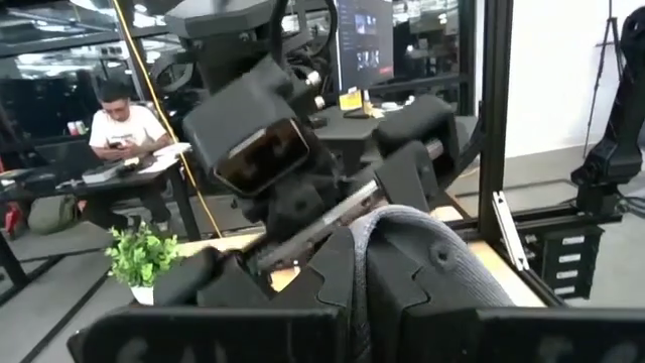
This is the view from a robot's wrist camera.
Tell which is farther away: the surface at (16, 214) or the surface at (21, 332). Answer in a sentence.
Of the two, the surface at (16, 214) and the surface at (21, 332), the farther is the surface at (16, 214).
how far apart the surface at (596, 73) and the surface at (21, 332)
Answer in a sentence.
The real-world distance between the surface at (596, 73) and the surface at (21, 332) is approximately 16.1 feet.
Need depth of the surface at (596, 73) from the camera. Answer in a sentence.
In camera coordinates, the surface at (596, 73) has a depth of 9.8 feet.
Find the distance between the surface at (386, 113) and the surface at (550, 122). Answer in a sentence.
distance from the surface at (386, 113) to the surface at (550, 122) is roughly 8.5 feet
